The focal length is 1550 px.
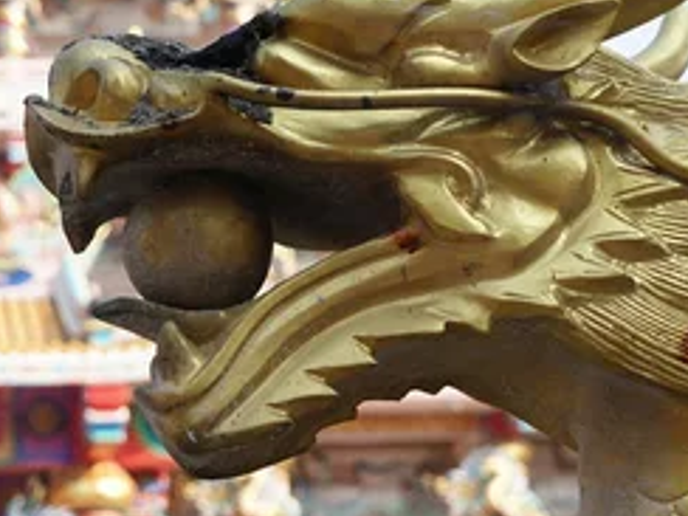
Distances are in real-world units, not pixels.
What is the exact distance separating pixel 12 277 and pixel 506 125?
24.4ft

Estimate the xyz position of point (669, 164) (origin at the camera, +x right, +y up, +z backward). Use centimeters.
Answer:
(22, 6, -107)

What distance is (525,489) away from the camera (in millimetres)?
9667

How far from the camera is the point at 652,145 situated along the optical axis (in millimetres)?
1078

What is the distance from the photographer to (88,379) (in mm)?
7396

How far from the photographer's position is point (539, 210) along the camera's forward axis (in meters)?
1.06

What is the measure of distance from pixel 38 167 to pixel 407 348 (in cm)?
30

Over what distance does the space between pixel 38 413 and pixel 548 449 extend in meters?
4.52

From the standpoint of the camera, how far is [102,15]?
1261 cm

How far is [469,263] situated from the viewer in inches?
41.2

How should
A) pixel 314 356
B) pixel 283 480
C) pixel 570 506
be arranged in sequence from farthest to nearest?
pixel 570 506 > pixel 283 480 > pixel 314 356

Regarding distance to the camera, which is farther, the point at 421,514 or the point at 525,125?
the point at 421,514

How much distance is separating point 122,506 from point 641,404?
662 centimetres

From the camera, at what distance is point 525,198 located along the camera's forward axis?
3.47 ft

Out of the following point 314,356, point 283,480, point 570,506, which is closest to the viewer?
point 314,356

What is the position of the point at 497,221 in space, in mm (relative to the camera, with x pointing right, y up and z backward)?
(101, 25, -1044)

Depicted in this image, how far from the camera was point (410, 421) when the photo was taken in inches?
413

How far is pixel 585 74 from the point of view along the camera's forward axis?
1091mm

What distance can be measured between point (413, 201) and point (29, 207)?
8.97m

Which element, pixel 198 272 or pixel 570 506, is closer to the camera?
pixel 198 272

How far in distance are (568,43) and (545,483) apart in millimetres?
10336

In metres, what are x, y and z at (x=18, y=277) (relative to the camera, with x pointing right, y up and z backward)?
(-1.76, -0.11, -8.27)

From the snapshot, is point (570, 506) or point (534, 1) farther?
point (570, 506)
